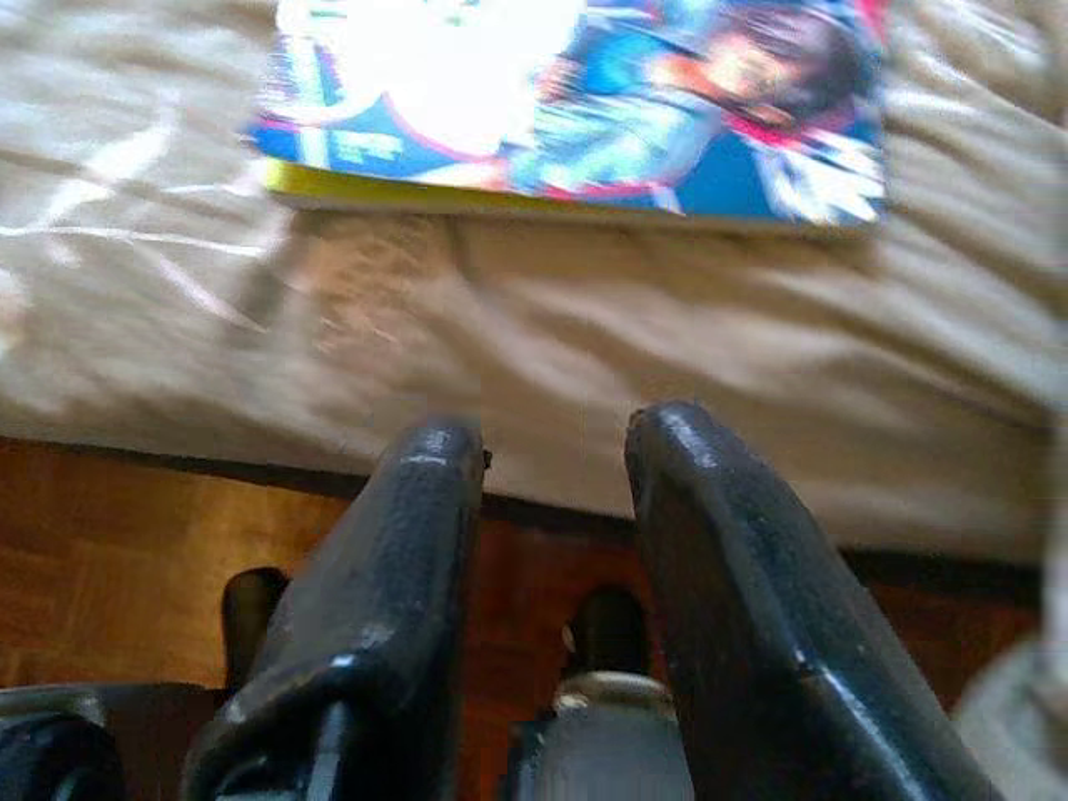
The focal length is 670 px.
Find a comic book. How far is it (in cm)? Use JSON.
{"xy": [568, 100], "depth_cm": 23.2}
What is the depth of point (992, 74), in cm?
22.3
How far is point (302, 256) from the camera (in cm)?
25.5
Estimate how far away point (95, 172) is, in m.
0.267
